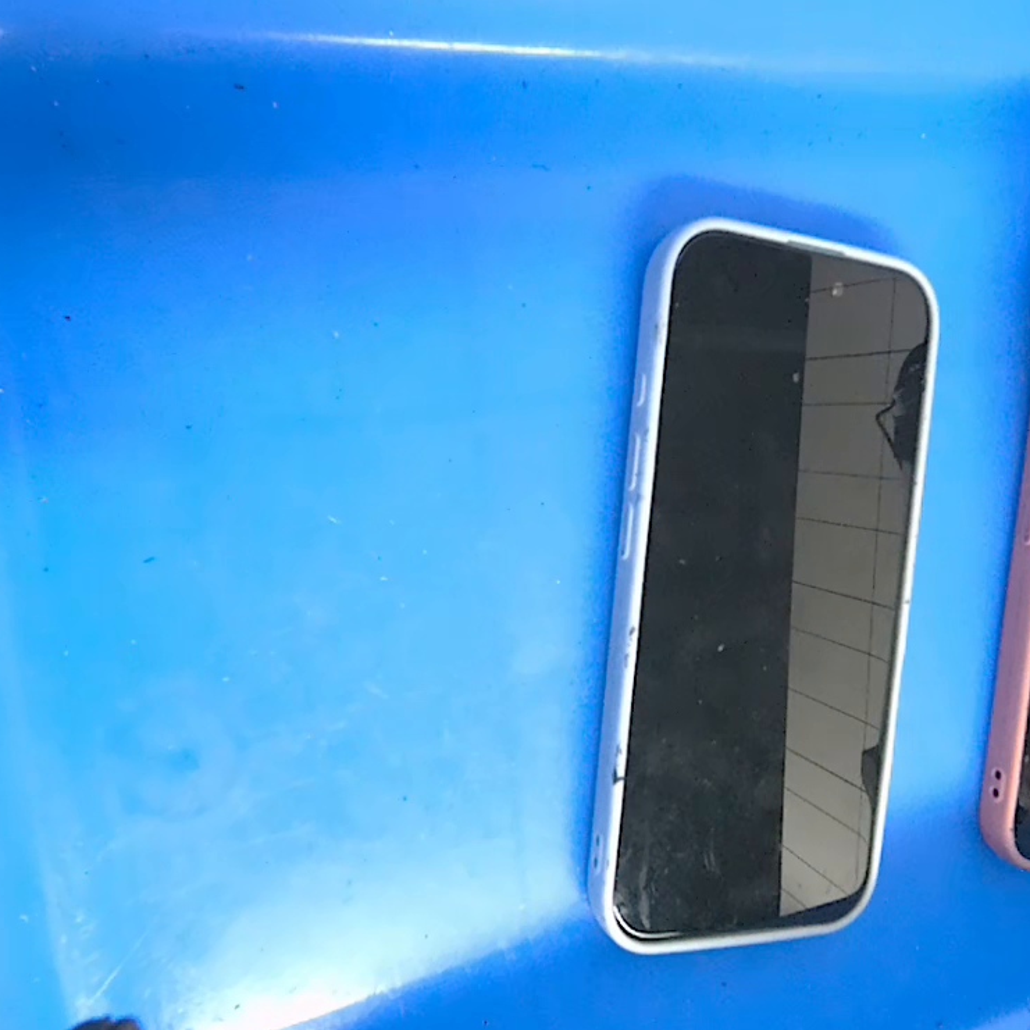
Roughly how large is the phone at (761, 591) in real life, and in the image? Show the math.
Real span ≈ 15.6 cm
Edge pixels: (724, 945), (800, 235)
Span in the image = √((800 − 724)² + (945 − 235)²) = 714 px
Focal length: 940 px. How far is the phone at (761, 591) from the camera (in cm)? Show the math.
Depth = focal length × real span / span in the image = 940 × 15.6 / 714 = 20.5 cm
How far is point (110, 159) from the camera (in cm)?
16.2
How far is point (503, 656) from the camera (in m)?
0.199
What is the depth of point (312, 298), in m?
0.177
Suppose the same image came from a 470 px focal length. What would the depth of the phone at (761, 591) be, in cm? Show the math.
Depth = focal length × real span / span in the image = 470 × 15.6 / 714 = 10.3 cm
